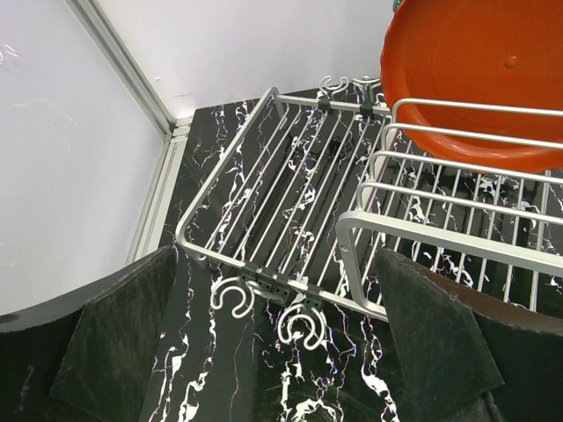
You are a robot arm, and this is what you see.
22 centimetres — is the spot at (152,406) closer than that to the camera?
no
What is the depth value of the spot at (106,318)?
8.9 centimetres
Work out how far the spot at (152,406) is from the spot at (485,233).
46.5 centimetres
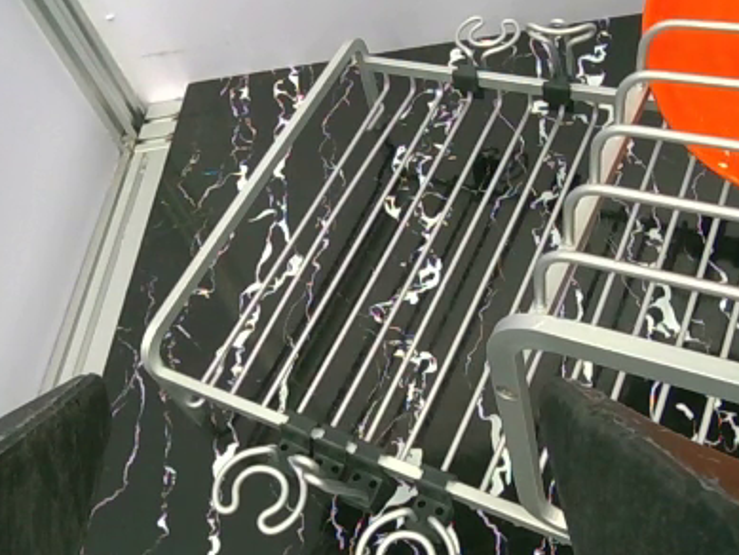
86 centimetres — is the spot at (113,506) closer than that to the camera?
yes
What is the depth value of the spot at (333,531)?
43.6 centimetres
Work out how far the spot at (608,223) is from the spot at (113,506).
39.0 centimetres
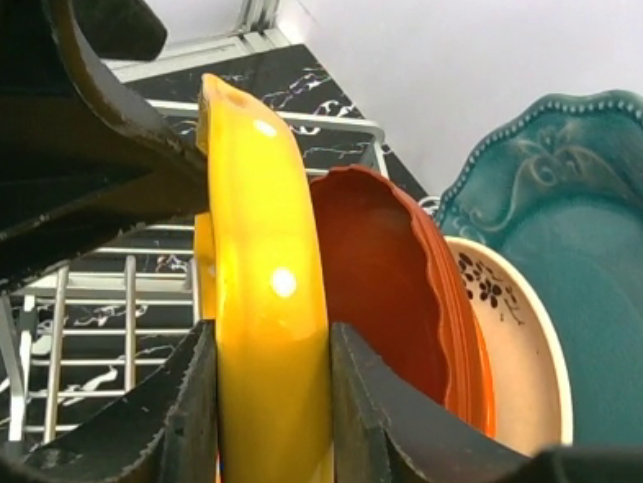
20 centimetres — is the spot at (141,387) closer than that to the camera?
yes
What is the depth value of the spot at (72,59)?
10.6 centimetres
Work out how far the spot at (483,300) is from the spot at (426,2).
40.9 centimetres
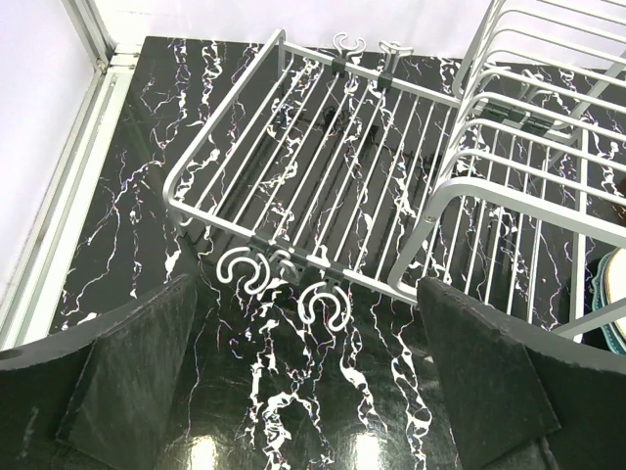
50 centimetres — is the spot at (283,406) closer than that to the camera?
yes
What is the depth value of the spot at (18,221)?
46.4 centimetres
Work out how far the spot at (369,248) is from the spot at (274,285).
12.5 centimetres
